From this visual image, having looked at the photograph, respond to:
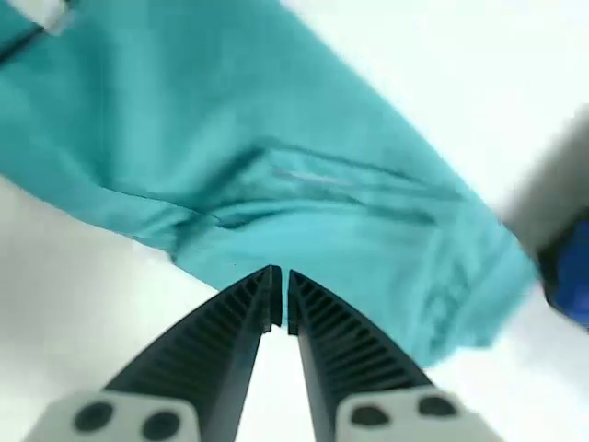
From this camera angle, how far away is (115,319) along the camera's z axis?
0.712ft

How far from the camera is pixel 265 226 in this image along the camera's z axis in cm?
21.6

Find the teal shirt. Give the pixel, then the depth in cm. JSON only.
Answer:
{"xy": [304, 184], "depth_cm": 21.4}

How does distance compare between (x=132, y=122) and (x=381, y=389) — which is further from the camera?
(x=132, y=122)

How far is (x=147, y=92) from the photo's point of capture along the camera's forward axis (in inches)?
7.88

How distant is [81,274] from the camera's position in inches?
8.34

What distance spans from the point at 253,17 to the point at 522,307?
211mm

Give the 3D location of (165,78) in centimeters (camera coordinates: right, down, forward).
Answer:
(-6.6, -6.9, 20.0)

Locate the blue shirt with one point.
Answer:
(567, 275)

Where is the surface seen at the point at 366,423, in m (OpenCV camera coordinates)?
(0.011, 0.035, 0.072)

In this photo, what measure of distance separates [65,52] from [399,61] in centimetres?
16.0

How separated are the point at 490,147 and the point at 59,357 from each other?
0.826 ft

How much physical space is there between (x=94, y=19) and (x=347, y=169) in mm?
139

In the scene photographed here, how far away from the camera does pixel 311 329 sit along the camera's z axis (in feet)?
0.338

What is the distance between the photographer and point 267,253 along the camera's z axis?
219 millimetres

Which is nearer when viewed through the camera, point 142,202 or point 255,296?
point 255,296

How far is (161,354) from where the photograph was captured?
9.2 centimetres

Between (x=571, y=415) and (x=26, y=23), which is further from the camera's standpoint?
(x=571, y=415)

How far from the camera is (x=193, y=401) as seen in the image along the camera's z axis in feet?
0.263
